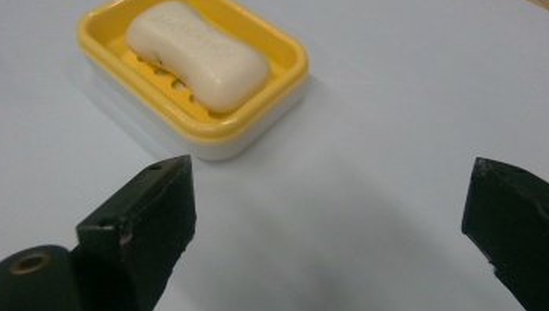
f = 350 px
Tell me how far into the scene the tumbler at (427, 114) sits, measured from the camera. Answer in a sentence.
I can't tell, because I don't see any tumbler.

Between the spot at pixel (59, 302) and the spot at pixel (356, 310), how much farther out is the latter? Tell me briefly.
About 11.9 centimeters.

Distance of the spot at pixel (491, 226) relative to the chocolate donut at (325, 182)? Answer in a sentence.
I can't find the chocolate donut in this picture.

How much is the distance from the spot at pixel (45, 62) to the spot at pixel (122, 275)? Tell me briefly.
Close to 24.2 centimeters.

quick q: the spot at pixel (449, 65) farther from cam than the dish at (283, 89)? (Y/N)
Y.

